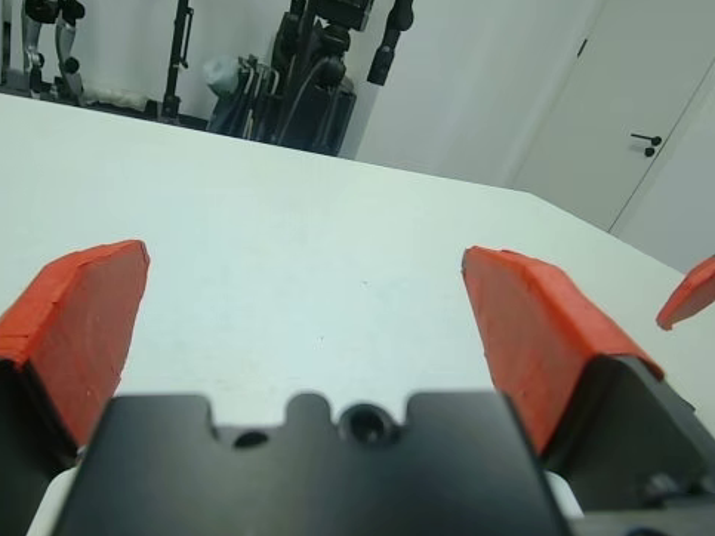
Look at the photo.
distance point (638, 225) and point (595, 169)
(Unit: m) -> 0.57 meters
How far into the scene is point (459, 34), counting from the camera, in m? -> 3.51 meters
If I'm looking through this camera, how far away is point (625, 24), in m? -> 3.55 meters
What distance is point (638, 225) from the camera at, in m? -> 3.28 meters
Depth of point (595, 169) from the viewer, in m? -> 3.59 meters
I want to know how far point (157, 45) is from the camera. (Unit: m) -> 3.07 meters
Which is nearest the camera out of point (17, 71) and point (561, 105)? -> Point (17, 71)
